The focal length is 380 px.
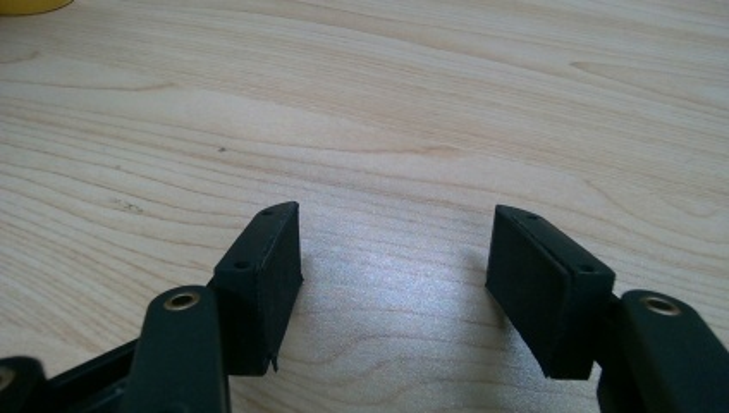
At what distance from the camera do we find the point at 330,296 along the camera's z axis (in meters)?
0.10

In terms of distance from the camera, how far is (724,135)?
13.7 centimetres

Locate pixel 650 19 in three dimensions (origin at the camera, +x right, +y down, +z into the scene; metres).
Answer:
(0.135, -0.087, 0.174)

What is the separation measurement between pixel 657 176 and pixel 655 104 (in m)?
0.04

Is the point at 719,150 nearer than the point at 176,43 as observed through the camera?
Yes

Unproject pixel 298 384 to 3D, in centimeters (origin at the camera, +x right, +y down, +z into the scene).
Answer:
(-1.6, 4.5, 9.3)

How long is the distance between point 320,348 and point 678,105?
0.530 feet

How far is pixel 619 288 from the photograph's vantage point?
0.351 ft

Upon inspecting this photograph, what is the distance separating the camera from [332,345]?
98 mm

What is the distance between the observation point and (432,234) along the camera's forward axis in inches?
4.53

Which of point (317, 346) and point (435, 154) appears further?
point (435, 154)

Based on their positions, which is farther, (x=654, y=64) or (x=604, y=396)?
(x=654, y=64)

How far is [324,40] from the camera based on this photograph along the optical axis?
164mm

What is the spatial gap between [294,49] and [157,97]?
59mm

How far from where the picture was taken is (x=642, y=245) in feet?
0.37

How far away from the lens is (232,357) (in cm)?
6.9

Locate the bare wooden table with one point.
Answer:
(413, 112)
